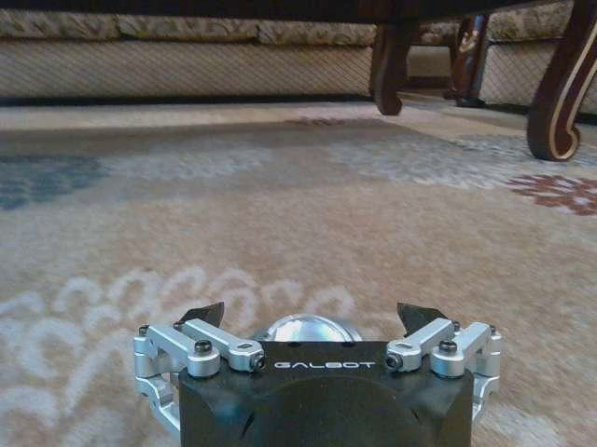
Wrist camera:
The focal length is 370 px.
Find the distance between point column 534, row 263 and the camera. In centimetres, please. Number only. 36
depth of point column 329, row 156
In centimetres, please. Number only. 75
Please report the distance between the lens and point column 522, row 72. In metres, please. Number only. 1.40
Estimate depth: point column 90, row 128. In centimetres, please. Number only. 107
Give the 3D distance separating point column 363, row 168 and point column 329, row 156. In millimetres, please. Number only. 99
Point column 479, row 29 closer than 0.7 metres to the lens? No.
